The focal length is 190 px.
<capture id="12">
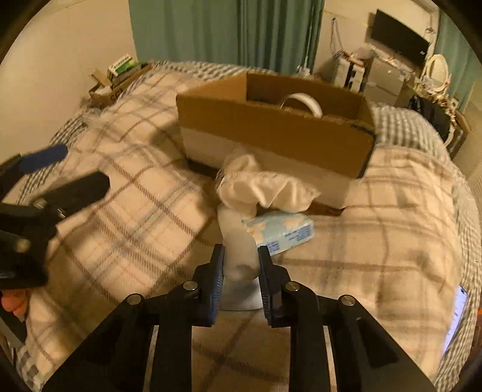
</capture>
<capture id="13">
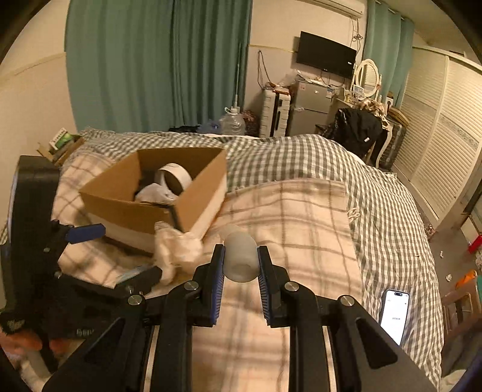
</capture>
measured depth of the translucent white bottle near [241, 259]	10.1cm
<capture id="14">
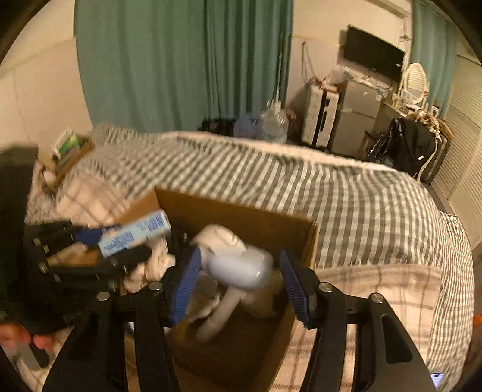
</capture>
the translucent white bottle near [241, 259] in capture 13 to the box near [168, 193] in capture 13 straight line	24.8cm
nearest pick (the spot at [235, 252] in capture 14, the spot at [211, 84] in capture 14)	the spot at [235, 252] in capture 14
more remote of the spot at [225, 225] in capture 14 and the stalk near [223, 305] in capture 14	the spot at [225, 225] in capture 14
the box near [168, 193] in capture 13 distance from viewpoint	31.0cm
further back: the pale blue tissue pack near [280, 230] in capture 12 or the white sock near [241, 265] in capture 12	the pale blue tissue pack
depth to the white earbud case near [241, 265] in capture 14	16.1cm
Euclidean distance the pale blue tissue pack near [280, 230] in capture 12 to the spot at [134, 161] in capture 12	17.9cm
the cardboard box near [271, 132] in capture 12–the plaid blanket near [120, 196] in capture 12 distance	16.1cm
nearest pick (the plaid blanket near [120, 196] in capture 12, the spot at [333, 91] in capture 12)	the plaid blanket near [120, 196] in capture 12
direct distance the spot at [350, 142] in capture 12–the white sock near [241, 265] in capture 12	12.4cm
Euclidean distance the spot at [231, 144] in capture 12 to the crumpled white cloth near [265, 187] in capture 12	6.3cm
